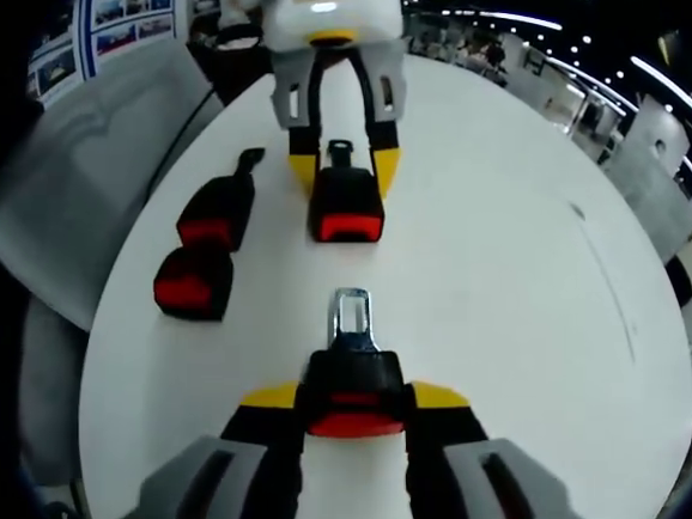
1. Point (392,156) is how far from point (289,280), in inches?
4.7 inches
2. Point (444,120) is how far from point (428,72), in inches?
23.8 inches
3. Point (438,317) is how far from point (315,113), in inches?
6.7 inches
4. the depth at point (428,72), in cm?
74.7 centimeters
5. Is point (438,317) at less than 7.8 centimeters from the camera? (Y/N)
N
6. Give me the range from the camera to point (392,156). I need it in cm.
18.0 centimeters
